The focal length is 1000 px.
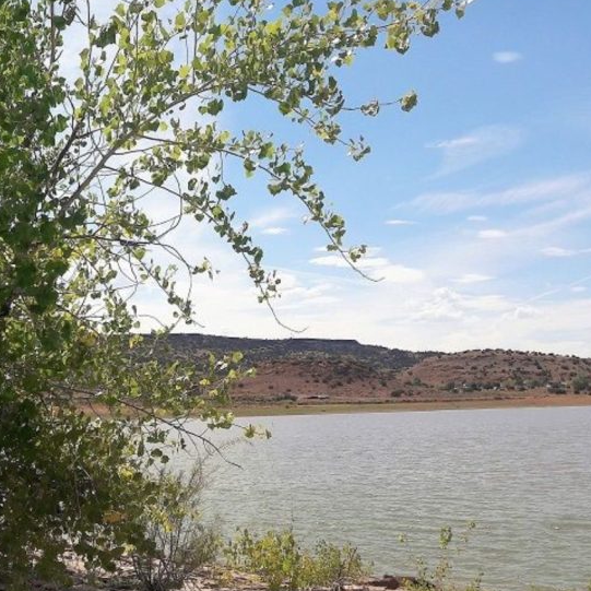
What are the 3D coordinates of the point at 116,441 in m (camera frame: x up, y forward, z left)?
(-0.78, 5.23, 0.95)

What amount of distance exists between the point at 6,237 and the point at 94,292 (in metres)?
1.77

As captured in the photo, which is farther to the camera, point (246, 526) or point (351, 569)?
point (246, 526)

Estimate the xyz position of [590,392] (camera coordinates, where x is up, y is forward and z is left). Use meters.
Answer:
(-7.68, 79.35, -23.21)

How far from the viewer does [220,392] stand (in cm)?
569

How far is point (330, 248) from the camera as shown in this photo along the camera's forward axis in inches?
209

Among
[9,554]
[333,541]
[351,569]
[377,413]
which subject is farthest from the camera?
[377,413]

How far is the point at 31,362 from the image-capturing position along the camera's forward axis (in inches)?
192

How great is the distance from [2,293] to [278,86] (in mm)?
1787

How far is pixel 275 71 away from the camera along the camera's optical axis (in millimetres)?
5082

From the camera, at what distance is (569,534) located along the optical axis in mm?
14225

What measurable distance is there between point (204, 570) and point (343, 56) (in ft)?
20.6

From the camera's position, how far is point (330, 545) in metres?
11.7

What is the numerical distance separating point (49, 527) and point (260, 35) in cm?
267

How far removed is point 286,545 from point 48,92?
274 inches

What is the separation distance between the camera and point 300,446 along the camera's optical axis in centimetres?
3664

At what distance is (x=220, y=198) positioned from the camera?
17.1 feet

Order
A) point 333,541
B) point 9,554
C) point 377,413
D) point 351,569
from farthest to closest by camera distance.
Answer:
point 377,413 → point 333,541 → point 351,569 → point 9,554

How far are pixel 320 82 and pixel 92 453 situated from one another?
224 cm

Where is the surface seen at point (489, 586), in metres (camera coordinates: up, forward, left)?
(-3.21, 11.00, -2.15)

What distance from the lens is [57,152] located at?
531 cm

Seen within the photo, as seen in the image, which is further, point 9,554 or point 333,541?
point 333,541

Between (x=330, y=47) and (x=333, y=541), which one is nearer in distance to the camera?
(x=330, y=47)
